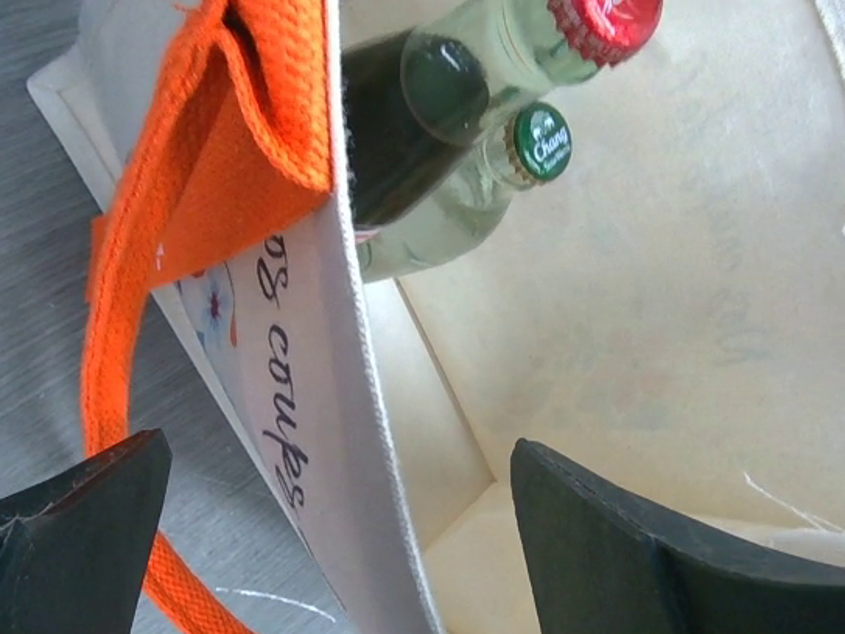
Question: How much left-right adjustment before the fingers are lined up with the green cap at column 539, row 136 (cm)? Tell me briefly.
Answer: Roughly 6.7 centimeters to the right.

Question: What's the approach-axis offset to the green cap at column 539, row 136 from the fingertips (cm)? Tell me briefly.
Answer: Close to 11.1 centimeters.

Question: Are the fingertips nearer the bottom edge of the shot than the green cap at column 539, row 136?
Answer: Yes.

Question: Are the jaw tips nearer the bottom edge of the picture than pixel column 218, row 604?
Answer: No.

